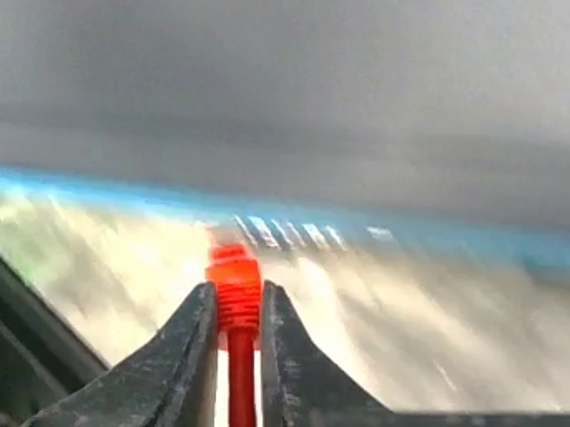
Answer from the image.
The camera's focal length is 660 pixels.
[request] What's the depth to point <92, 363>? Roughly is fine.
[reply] Somewhere near 23 centimeters.
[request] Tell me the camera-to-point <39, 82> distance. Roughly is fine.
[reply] Looks like 17 centimeters.
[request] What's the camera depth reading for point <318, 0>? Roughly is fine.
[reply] Somewhere near 14 centimeters.
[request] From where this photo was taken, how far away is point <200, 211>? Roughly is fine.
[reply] Somewhere near 16 centimeters.
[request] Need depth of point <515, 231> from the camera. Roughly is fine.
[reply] I'd estimate 13 centimeters.
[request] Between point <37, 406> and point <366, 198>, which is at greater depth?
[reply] It would be point <37, 406>.
